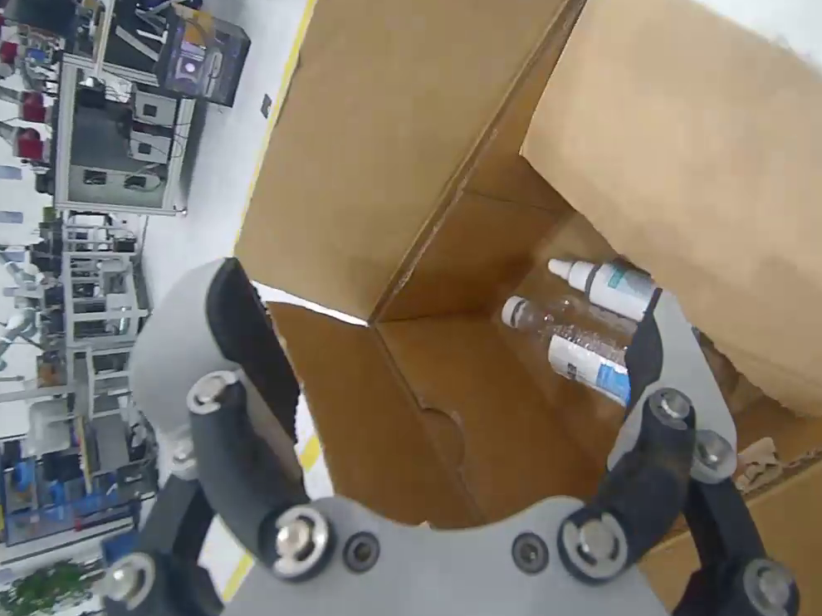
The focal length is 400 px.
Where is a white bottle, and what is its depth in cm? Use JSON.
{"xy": [618, 288], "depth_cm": 32.2}
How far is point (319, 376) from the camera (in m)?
0.261
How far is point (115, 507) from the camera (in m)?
4.396
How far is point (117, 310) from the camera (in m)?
3.969
